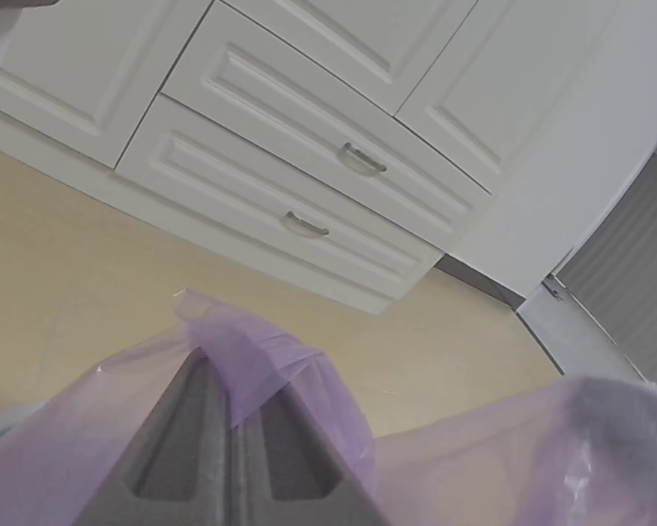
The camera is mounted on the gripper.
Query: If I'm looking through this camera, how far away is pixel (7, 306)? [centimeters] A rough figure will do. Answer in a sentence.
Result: Along the camera's viewing axis, pixel (7, 306) is 40 centimeters out.
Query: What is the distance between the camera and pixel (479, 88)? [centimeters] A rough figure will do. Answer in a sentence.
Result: The range from the camera to pixel (479, 88) is 74 centimeters.
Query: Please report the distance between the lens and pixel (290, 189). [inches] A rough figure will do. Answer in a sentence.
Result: From the viewpoint of this photo, pixel (290, 189) is 30 inches away.
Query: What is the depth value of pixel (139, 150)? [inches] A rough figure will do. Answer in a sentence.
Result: The camera is separated from pixel (139, 150) by 24 inches.
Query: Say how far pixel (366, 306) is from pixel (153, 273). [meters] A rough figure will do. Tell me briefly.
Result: Straight-line distance, pixel (366, 306) to pixel (153, 273): 0.60 meters.
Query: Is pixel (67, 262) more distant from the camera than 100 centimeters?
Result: No.
